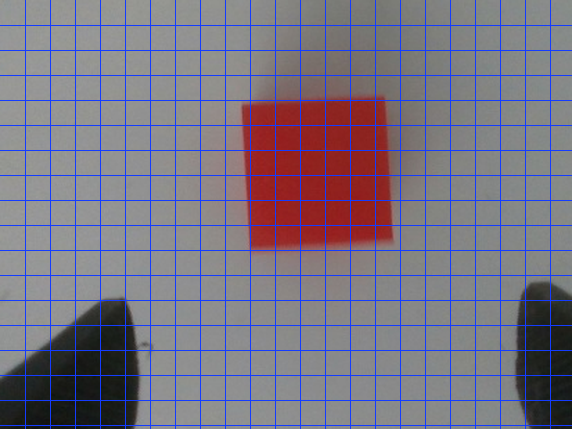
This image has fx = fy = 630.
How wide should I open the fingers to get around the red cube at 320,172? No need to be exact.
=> 5 cm
